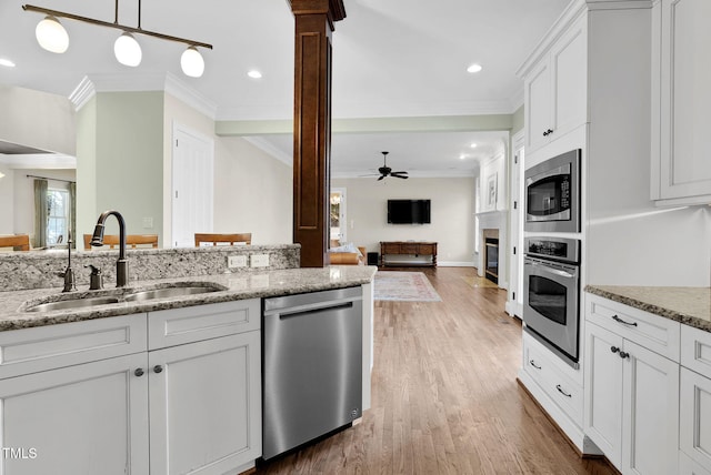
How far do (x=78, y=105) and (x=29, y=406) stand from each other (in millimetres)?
4724

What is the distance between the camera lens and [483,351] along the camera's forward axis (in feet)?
10.5

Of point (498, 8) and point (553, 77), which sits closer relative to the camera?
point (553, 77)

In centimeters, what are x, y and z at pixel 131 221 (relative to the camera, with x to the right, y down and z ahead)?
(-254, -18, 394)

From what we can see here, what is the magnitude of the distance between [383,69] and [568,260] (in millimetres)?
2726

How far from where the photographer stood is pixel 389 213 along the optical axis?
1012 centimetres

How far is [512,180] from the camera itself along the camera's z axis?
446 centimetres

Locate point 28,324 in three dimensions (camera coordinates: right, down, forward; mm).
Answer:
(-972, 259, 1031)

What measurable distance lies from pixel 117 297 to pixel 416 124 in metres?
4.16

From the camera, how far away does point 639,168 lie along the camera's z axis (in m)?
1.72

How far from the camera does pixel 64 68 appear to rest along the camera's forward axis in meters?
3.70

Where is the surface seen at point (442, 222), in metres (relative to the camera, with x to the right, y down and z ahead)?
(2.54, -0.44, 10.09)

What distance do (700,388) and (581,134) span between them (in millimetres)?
1202

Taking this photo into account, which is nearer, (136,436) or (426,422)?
(136,436)

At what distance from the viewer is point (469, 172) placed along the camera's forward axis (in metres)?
9.73

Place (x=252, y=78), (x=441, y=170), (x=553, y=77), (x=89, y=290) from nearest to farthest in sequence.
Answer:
(x=89, y=290)
(x=553, y=77)
(x=252, y=78)
(x=441, y=170)

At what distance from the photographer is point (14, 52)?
11.0 ft

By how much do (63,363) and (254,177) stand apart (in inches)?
228

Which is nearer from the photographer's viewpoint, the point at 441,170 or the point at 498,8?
the point at 498,8

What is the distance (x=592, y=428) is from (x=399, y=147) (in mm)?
5974

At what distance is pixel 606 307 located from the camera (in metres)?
1.59

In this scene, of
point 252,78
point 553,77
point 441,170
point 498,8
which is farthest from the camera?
point 441,170

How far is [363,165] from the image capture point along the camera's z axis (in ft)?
29.7
